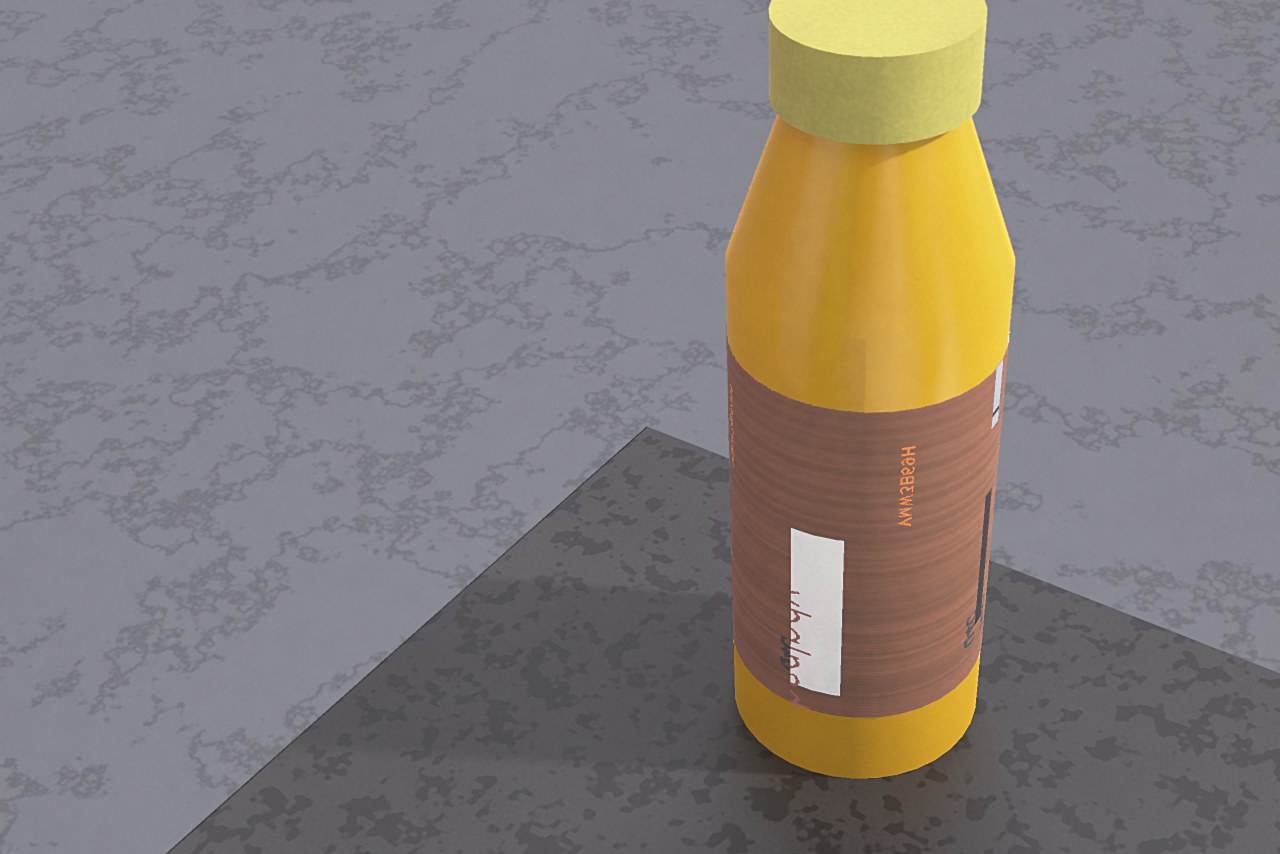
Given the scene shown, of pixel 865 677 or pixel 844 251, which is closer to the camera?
pixel 844 251

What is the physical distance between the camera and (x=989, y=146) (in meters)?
2.273

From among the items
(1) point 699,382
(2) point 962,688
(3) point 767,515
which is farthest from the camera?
(1) point 699,382

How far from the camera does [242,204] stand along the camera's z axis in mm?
2244

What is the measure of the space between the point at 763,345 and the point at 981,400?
34mm

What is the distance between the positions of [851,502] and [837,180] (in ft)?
0.171

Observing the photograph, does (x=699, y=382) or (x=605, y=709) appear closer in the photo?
(x=605, y=709)

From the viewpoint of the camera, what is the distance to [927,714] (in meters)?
0.310

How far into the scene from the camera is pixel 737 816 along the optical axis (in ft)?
1.019

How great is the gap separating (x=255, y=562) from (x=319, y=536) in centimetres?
6.5

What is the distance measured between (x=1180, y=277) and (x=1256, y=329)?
4.69 inches

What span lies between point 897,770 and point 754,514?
0.057 m

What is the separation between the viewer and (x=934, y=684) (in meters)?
0.306

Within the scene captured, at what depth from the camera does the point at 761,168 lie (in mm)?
268

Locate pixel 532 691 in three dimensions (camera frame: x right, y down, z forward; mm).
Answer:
(-20, 48, 336)

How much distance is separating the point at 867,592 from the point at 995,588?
0.071 metres

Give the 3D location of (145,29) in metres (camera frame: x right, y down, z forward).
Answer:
(-0.718, -0.577, 2.667)

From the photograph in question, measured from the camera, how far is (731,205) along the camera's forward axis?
7.176 feet

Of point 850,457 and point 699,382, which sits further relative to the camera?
point 699,382

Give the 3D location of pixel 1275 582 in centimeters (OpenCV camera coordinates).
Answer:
(56.1, 13.7, 162.0)

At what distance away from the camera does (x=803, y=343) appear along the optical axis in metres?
0.265

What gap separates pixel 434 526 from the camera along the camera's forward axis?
173.6cm

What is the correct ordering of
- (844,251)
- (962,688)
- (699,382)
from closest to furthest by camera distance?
1. (844,251)
2. (962,688)
3. (699,382)
